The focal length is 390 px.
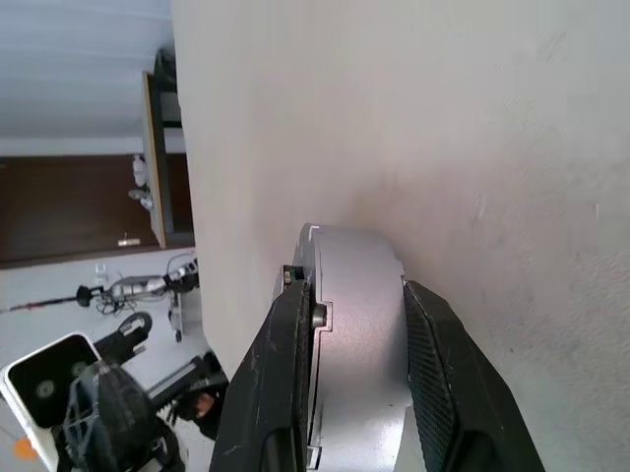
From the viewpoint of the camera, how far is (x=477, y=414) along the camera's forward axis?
62 mm

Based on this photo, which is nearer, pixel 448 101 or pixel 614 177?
pixel 614 177

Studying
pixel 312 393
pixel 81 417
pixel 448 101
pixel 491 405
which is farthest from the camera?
pixel 81 417

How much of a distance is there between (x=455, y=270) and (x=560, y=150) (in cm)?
4.4

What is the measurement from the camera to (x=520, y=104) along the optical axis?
0.296 feet

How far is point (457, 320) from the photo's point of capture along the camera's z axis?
0.08m

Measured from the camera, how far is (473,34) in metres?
0.10

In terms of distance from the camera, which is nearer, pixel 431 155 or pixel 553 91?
pixel 553 91

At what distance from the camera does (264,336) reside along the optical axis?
0.248 ft

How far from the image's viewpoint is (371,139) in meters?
0.15

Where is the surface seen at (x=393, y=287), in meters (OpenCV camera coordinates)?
(0.021, 0.013, 0.095)

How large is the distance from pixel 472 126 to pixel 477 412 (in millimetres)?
73

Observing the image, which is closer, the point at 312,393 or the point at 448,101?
the point at 312,393

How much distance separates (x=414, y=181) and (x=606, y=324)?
6.6 cm

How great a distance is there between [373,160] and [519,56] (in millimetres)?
64

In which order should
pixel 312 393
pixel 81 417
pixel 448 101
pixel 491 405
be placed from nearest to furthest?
pixel 491 405
pixel 312 393
pixel 448 101
pixel 81 417

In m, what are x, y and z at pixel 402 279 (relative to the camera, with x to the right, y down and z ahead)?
(0.024, 0.011, 0.099)

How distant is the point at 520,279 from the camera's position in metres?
0.10

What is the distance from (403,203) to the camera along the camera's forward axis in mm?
133

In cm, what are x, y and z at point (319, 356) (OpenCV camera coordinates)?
(0.2, 2.6, 8.5)

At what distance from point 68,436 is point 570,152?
0.20 metres

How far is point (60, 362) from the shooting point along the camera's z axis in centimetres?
20.5

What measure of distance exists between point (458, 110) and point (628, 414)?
80 millimetres
